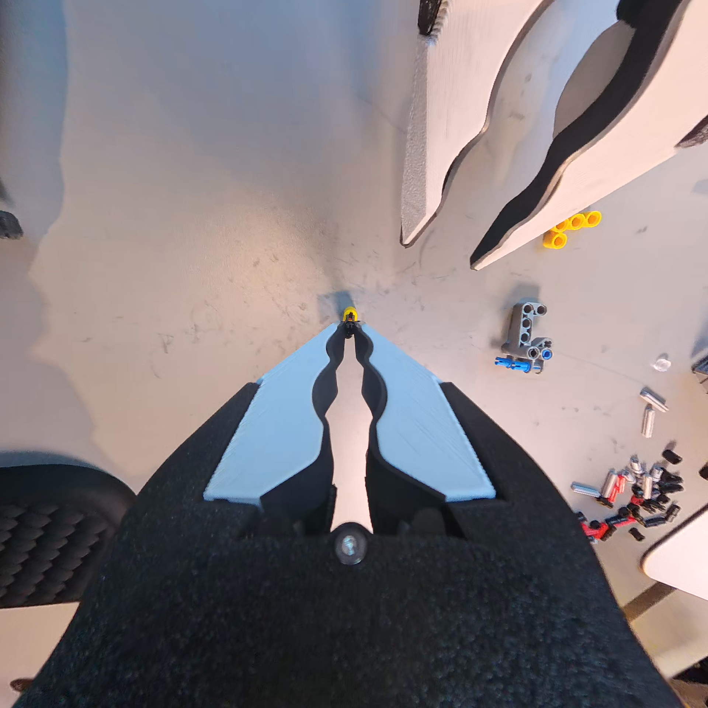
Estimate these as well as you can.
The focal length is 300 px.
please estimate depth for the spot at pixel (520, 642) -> 1.6 inches
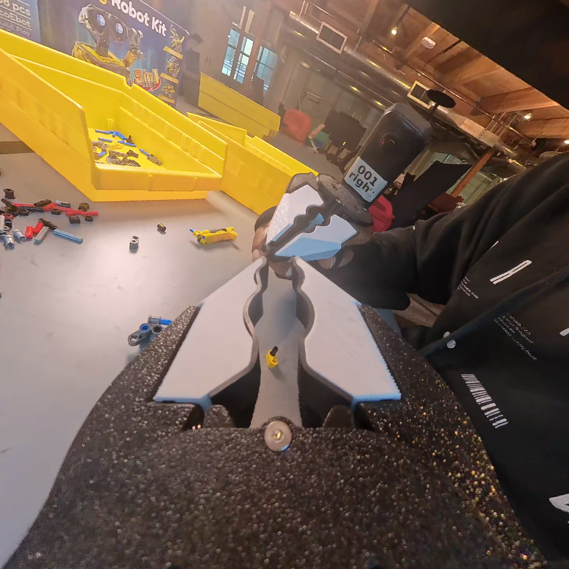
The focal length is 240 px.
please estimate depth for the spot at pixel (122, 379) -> 2.7 inches
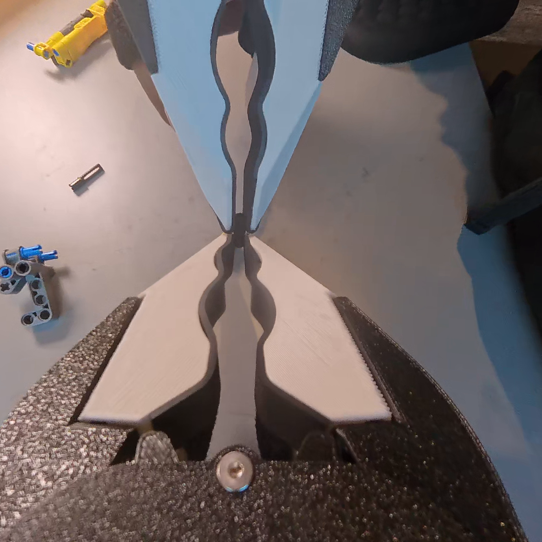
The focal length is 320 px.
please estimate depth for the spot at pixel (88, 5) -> 10.0 inches
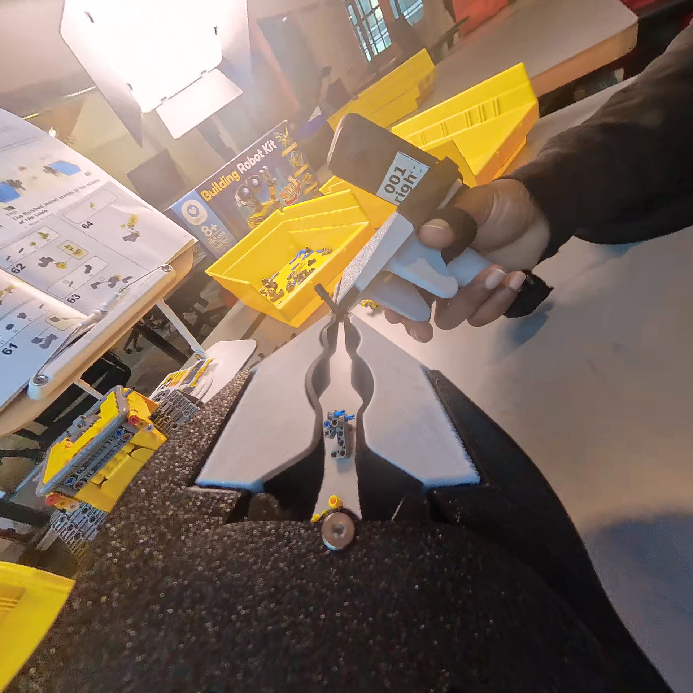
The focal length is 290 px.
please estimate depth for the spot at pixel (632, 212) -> 9.1 inches
